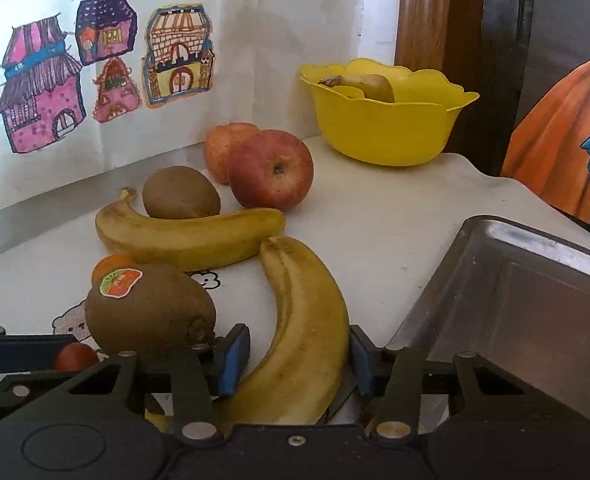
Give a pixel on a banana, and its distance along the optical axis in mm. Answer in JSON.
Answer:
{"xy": [302, 331], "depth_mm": 124}

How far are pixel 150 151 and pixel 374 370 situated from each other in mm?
296

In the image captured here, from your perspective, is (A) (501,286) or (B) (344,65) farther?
(B) (344,65)

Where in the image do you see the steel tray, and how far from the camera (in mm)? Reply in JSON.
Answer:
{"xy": [529, 287], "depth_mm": 210}

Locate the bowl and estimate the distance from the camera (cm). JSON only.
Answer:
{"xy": [387, 127], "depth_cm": 32.5}

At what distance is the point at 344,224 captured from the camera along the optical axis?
0.275 meters

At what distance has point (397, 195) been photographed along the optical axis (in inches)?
12.93

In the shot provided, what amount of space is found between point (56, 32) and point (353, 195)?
32.0 cm

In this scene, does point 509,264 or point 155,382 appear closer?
point 155,382

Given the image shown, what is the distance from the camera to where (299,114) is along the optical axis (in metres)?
0.446

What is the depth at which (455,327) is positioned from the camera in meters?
0.183

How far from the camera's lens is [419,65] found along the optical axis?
1.407ft

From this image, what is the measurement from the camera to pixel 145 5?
0.229 metres

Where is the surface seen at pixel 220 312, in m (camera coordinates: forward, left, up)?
(0.189, 0.044, -0.042)

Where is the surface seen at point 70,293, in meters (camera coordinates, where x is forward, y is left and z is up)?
(0.189, 0.155, -0.035)

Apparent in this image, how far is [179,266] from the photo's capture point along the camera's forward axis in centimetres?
20.4

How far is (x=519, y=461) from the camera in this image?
3.8cm

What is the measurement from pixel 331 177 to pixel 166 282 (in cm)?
24.8

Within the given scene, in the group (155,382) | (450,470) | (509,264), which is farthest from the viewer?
(509,264)

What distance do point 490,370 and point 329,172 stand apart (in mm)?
310
